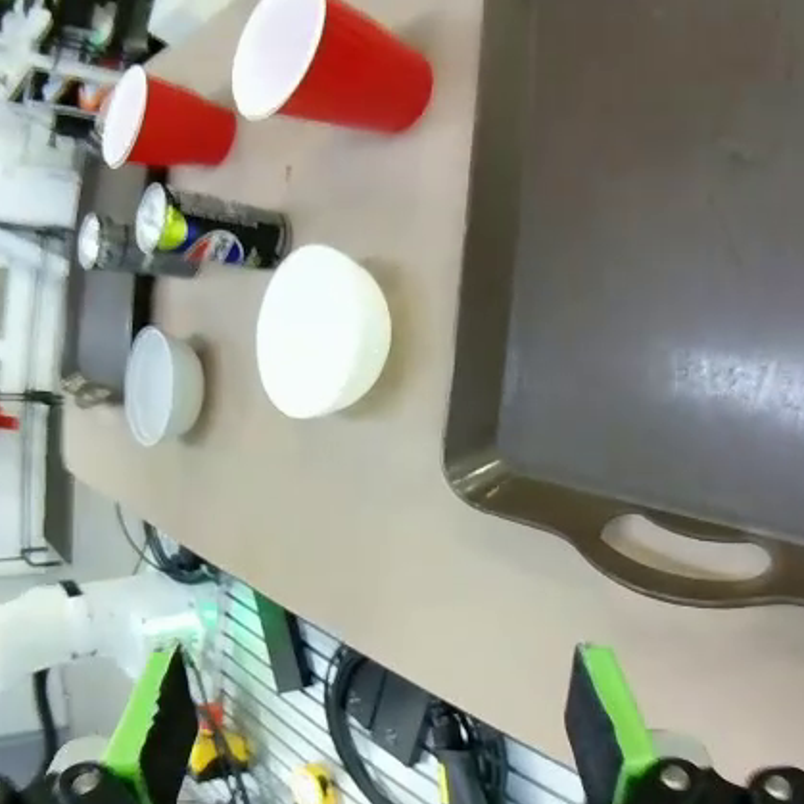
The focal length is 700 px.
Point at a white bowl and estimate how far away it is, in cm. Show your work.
Pixel: (162, 403)
Opposite edges: (164, 334), (164, 438)
Apparent size = 438 - 334 = 104 px
True size ~ 9.5 cm
Depth = focal length * true size / apparent size = 700 * 9.5 / 104 = 63.9 cm
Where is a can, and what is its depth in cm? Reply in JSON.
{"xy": [200, 227], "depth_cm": 48.0}
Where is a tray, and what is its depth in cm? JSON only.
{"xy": [716, 294], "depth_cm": 28.2}
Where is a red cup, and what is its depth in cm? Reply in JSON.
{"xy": [315, 60], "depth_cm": 33.9}
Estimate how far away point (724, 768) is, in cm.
28.2
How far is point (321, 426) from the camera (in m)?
0.508
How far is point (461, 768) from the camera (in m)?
0.545
